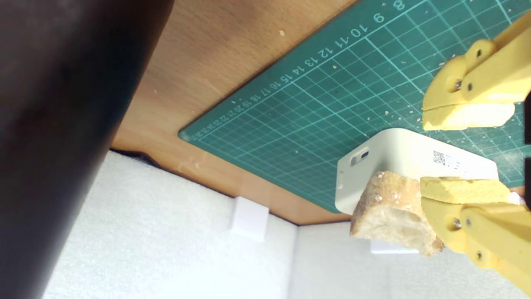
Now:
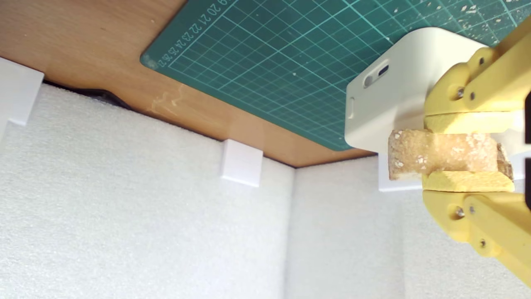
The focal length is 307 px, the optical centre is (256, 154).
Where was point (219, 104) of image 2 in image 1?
[235, 168]
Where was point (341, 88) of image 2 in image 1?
[333, 164]
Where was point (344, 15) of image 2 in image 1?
[332, 118]
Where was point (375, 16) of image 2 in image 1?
[354, 121]
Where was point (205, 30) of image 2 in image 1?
[230, 119]
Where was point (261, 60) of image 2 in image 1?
[271, 140]
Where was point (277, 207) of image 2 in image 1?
[279, 262]
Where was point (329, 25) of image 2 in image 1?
[321, 123]
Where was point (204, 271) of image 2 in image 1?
out of view
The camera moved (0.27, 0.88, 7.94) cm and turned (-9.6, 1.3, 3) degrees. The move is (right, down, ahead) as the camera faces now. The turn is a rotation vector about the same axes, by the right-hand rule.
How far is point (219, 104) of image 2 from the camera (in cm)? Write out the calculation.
Match in image 1: (235, 168)
Lens distortion: small
Corrected for the turn = (235, 168) rotated by (9.6, -1.3, -3) degrees = (227, 118)
Shift in y = 118 - 104 = 14 px
Pixels from centre = 118 - 154 = -36 px
Depth = (focal length * move down - pixels from centre * move ahead) / shift = (307 * 0.88 - (-36) * 7.94) / 14 = (270.16 - (-285.84)) / 14 = 556 / 14 = 39.7 cm
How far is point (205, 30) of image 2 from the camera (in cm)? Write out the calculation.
Match in image 1: (230, 119)
Lens distortion: small
Corrected for the turn = (230, 119) rotated by (9.6, -1.3, -3) degrees = (219, 67)
Shift in y = 67 - 30 = 37 px
Pixels from centre = 67 - 154 = -87 px
Depth = (focal length * move down - pixels from centre * move ahead) / shift = (307 * 0.88 - (-87) * 7.94) / 37 = (270.16 - (-690.78)) / 37 = 960.94 / 37 = 26.0 cm
